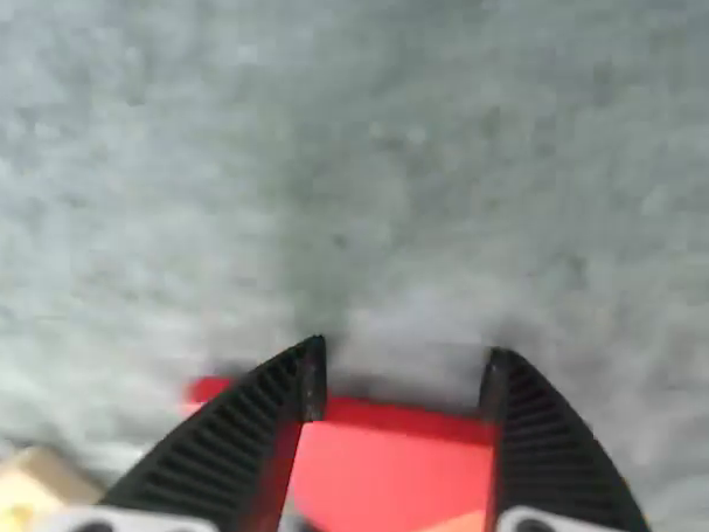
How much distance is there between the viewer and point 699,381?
11.3 cm

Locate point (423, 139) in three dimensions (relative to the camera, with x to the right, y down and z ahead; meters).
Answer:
(0.012, -0.021, 0.090)

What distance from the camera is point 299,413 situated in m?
0.109

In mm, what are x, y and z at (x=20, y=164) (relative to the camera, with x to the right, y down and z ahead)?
(-61, -18, 95)

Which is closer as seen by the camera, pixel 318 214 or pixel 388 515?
pixel 318 214

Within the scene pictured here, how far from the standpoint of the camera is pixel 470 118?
8.8 centimetres

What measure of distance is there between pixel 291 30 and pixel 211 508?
0.239 ft

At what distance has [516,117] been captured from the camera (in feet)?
0.288

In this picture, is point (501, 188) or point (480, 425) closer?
point (501, 188)

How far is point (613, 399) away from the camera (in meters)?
0.117

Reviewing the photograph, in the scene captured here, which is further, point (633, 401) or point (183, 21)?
point (633, 401)

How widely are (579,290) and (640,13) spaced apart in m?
0.048

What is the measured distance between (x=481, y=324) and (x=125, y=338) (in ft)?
0.248

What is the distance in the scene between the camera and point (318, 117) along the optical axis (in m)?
0.089

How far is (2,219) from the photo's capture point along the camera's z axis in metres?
0.101

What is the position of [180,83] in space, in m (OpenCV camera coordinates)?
(-0.029, -0.030, 0.087)

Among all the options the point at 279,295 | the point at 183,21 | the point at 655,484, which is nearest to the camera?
the point at 183,21

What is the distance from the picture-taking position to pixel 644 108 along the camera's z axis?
8.6cm

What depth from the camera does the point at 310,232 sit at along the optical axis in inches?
3.94

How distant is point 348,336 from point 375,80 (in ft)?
0.170

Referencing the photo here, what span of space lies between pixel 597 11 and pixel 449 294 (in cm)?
5.3

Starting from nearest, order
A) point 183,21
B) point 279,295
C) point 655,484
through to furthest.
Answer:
point 183,21
point 279,295
point 655,484

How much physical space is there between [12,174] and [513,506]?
102mm
